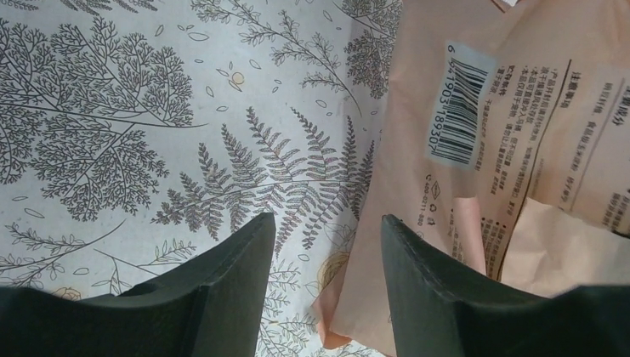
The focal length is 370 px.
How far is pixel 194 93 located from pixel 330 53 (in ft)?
0.313

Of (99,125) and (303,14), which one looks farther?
(303,14)

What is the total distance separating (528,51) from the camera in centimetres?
18.1

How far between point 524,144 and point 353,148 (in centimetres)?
11.7

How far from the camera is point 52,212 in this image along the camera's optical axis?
7.81 inches

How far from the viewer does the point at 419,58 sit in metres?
0.221

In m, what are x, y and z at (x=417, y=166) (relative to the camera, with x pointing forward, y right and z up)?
(0.221, 0.063, 0.008)

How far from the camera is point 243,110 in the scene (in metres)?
0.232

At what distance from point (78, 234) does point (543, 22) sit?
0.271 meters

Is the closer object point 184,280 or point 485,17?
point 184,280

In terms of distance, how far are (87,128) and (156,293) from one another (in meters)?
0.165

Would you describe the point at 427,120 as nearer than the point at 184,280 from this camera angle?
No

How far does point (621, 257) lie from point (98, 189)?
26.9cm

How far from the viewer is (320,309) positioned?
27.2 cm

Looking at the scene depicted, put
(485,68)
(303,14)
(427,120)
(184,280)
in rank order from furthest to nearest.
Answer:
(303,14) > (427,120) > (485,68) > (184,280)

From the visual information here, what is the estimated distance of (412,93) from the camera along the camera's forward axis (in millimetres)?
226

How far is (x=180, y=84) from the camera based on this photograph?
0.216 meters

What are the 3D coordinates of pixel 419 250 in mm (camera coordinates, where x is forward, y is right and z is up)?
(100, 29, -20)

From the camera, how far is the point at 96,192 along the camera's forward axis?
205 mm

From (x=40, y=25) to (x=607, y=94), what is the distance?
275 millimetres

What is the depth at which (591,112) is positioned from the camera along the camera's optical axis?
0.162 meters

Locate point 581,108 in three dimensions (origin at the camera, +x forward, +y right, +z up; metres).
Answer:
(0.165, 0.126, 0.033)

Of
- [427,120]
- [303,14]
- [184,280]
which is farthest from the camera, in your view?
[303,14]
